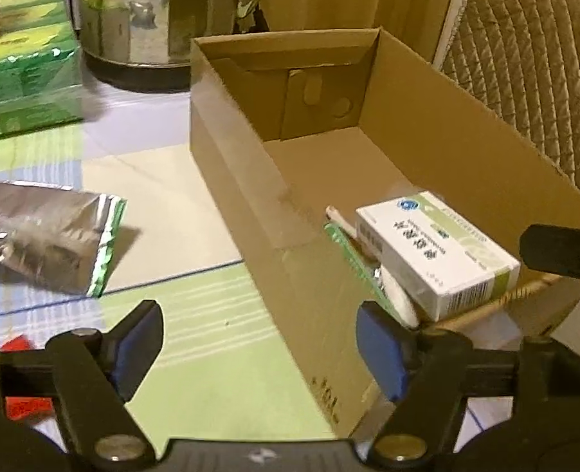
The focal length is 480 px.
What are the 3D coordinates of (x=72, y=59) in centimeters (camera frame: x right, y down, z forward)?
(-22.3, -17.9, 43.5)

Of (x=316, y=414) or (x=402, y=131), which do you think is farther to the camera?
(x=402, y=131)

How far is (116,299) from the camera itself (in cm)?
34.8

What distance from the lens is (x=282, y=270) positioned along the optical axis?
0.313 meters

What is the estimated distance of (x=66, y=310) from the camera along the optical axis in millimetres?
333

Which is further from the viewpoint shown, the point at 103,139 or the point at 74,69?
the point at 103,139

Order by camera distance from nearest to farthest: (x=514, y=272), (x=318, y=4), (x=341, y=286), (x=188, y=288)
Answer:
(x=341, y=286) → (x=514, y=272) → (x=188, y=288) → (x=318, y=4)

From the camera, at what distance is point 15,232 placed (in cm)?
31.6

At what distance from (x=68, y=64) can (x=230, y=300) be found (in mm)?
296

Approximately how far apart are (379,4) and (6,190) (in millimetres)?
742

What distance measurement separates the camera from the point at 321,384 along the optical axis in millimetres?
297

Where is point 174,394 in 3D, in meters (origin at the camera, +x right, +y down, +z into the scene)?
(-0.075, 0.107, 0.303)

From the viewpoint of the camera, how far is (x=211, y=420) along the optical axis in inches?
11.56

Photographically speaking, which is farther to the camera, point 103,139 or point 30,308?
point 103,139

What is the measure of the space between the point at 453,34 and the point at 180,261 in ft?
2.368

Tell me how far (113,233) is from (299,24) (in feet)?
1.870

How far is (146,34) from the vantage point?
52.1 centimetres

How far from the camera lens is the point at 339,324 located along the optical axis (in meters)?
0.254

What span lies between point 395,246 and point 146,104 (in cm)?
35.7

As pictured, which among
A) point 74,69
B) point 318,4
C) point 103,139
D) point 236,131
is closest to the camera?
point 236,131

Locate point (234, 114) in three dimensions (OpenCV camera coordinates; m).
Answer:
(-0.038, -0.084, 0.325)

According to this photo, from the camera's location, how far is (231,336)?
1.124 feet

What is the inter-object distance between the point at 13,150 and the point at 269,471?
0.495 m
